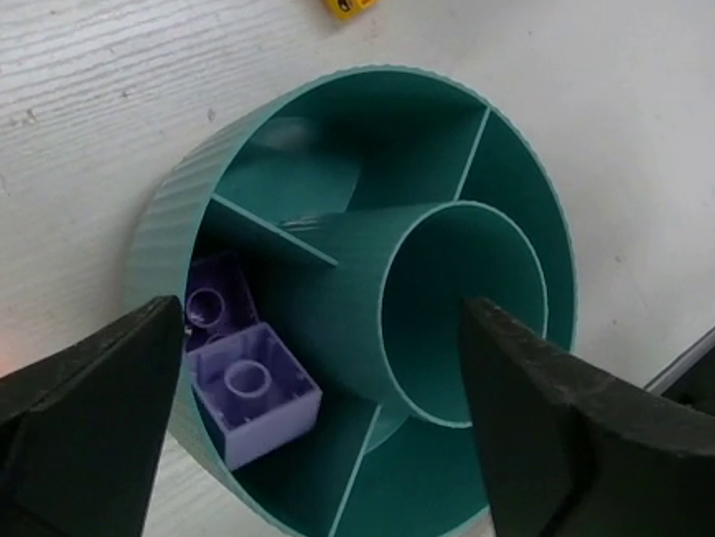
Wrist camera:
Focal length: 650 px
With the surface at column 0, row 234 as zero, what's the depth of the surface at column 303, row 18?
A) 1.6 inches B) 1.0 inches C) 2.4 inches
-> C)
What distance is the surface at column 180, row 384 from the camera at?
A) 2.8 inches B) 6.6 inches C) 4.3 inches
-> B)
Is the surface at column 211, row 20 nearer to the camera than the surface at column 66, row 486, or the other way round?
A) the surface at column 211, row 20 B) the surface at column 66, row 486
-> B)
please estimate depth for the surface at column 495, row 485
A) 4.7 inches B) 1.7 inches C) 2.8 inches D) 8.0 inches
-> A)
Let me know the depth of the surface at column 4, row 452.
A) 9.4 inches B) 1.6 inches C) 5.2 inches D) 2.9 inches
-> D)
Say how far the surface at column 180, row 384 is from the surface at column 66, row 486.
A) 3.0 inches B) 2.1 inches C) 4.3 inches
-> A)
Roughly how far is the surface at column 495, row 485 from the surface at column 211, row 20 in the actual scene?
A) 8.5 inches B) 5.3 inches
-> A)
